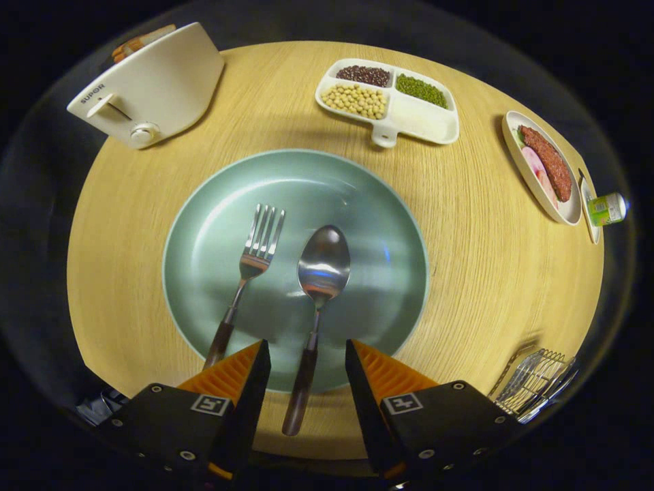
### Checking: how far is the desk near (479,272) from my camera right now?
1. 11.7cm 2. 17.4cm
2

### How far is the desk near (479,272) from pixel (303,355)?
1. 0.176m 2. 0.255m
1

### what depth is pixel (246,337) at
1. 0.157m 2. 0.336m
1

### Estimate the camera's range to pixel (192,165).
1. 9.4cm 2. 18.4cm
2

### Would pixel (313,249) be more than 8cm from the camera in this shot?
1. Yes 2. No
1

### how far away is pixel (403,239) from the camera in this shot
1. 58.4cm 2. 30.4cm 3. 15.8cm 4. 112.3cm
3

